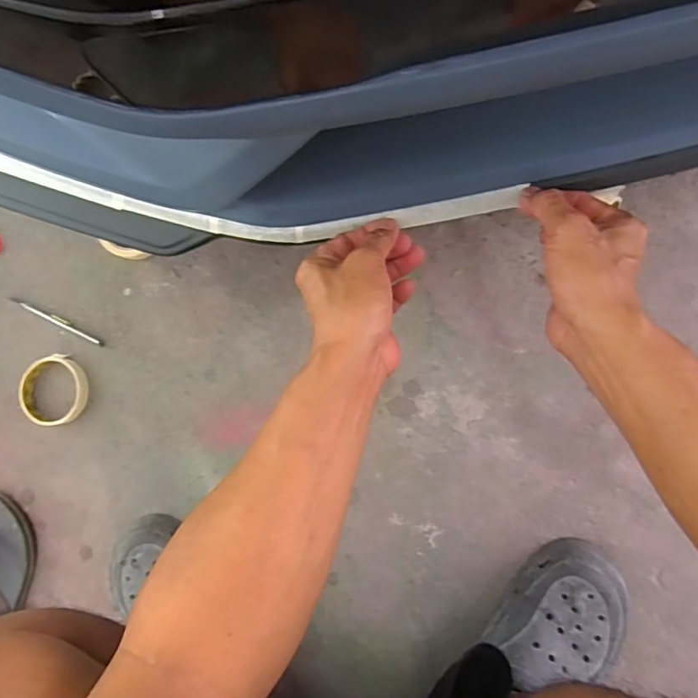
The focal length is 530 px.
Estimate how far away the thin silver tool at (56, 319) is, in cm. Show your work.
Opposite edges: (10, 297), (105, 345)
Actual size parallel to the image plane ~ 13.6 cm
Size in the image = sqrt((105 - 10)**2 + (345 - 297)**2) = 106 px
Distance = focal length * actual size / size in the image = 530 * 13.6 / 106 = 68.0 cm
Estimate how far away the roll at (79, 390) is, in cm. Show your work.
Opposite edges: (54, 353), (54, 427)
Actual size parallel to the image plane ~ 9.2 cm
Size in the image = 427 - 353 = 74 px
Distance = focal length * actual size / size in the image = 530 * 9.2 / 74 = 65.9 cm
